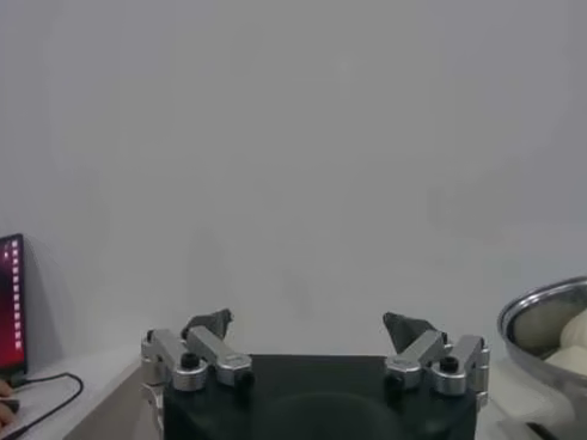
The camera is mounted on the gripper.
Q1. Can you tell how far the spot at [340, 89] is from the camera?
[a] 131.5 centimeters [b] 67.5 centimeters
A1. b

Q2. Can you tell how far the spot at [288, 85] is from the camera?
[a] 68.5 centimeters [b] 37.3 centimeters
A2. a

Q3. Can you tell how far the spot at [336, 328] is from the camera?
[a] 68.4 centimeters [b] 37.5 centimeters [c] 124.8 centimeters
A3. a

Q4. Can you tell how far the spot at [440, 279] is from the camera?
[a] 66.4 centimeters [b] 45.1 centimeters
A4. a

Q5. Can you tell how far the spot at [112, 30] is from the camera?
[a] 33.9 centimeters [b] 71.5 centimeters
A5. b

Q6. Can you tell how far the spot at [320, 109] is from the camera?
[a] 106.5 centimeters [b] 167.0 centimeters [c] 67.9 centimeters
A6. c

